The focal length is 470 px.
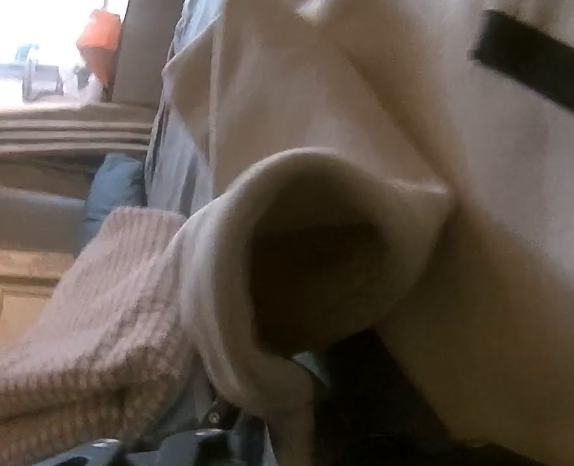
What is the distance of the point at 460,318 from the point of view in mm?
134

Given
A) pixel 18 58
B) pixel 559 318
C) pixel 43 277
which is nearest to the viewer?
pixel 559 318

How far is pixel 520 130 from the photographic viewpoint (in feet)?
0.397

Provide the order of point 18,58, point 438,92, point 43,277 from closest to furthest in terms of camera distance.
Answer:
point 438,92 < point 43,277 < point 18,58

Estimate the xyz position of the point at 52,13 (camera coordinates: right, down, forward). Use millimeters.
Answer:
(-1119, -1102, 1944)

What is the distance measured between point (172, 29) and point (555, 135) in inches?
62.40

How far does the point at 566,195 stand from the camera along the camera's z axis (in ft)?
0.346

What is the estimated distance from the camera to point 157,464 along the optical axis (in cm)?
8.2

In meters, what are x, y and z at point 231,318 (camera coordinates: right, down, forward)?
(-0.012, 0.018, 0.100)

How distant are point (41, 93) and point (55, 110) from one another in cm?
54.5

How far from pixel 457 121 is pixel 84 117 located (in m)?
1.697

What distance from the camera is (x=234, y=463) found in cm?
8.9

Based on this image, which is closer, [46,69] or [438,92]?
[438,92]

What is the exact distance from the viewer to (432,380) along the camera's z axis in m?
0.132

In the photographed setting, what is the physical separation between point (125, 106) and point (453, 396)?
1756mm

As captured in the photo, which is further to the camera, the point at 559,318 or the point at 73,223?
the point at 73,223

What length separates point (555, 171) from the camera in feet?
0.358

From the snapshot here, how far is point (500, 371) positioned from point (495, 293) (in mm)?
22

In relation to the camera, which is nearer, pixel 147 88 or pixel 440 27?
pixel 440 27

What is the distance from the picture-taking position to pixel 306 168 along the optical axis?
0.330 feet

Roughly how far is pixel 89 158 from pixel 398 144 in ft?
5.114

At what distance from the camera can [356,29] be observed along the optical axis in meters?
0.201

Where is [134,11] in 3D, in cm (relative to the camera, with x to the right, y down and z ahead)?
(-50.5, -76.1, 142.8)
